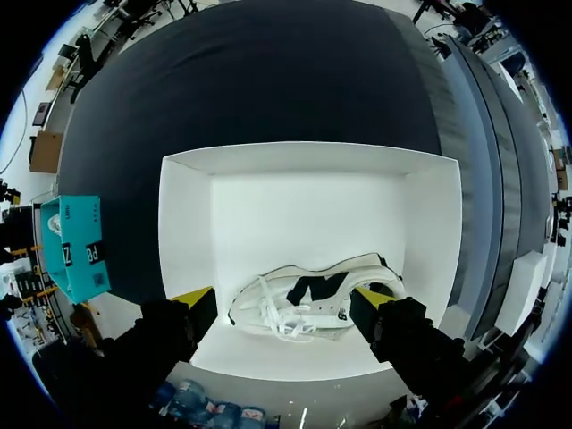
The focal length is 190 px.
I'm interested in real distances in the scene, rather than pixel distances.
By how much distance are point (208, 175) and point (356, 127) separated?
0.282 m

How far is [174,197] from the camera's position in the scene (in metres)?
0.214

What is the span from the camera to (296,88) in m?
0.304

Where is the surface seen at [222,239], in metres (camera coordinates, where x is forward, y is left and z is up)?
(0.327, 0.112, -0.036)

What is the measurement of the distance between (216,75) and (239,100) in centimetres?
10.7

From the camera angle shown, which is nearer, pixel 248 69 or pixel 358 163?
pixel 358 163

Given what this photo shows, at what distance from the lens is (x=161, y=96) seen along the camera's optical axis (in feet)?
1.054

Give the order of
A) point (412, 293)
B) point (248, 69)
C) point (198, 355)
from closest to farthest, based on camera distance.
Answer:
point (198, 355)
point (412, 293)
point (248, 69)

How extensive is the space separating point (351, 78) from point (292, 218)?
320mm

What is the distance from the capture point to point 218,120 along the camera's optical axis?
0.317 meters

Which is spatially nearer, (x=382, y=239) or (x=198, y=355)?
(x=198, y=355)

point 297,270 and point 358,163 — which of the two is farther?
point 297,270

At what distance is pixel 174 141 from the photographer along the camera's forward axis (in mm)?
326

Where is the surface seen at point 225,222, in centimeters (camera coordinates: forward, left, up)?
(32.6, 10.4, -0.5)

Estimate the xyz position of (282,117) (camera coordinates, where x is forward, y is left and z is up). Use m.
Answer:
(0.310, 0.002, 0.185)

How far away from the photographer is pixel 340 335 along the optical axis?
0.739ft

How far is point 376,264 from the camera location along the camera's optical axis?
29.4 cm

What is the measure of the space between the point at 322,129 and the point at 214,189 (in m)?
0.222

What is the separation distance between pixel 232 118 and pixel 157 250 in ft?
1.044

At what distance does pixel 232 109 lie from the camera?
31.4 centimetres

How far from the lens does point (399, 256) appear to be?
30.9cm

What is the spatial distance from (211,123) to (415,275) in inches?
18.91

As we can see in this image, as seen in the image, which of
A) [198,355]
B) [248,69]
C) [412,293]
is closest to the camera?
[198,355]
